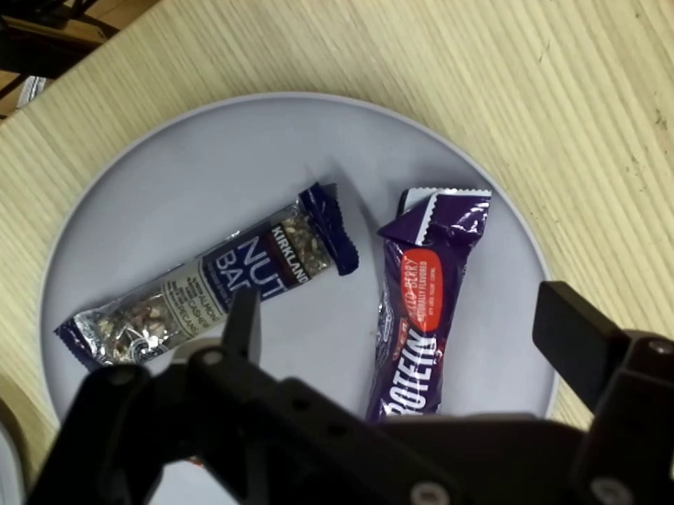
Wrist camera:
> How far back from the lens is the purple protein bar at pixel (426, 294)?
23.3 centimetres
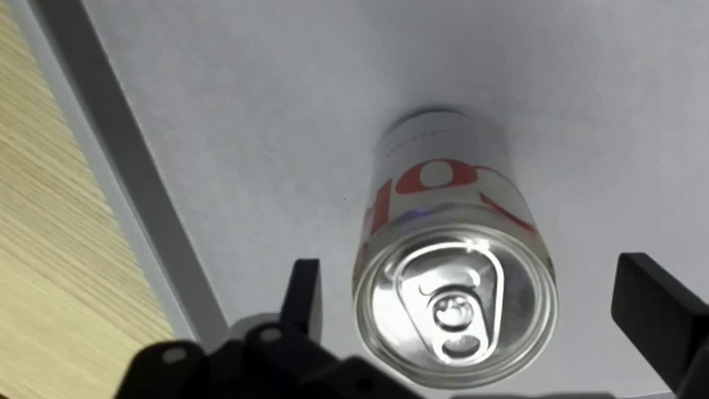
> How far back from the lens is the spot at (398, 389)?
8.7 centimetres
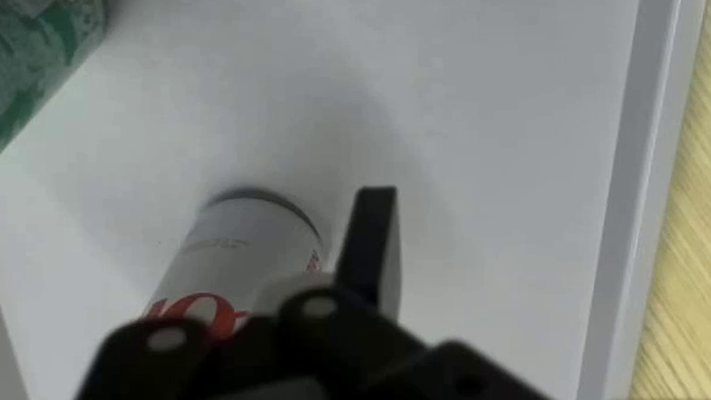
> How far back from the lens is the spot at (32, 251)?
40.1 centimetres
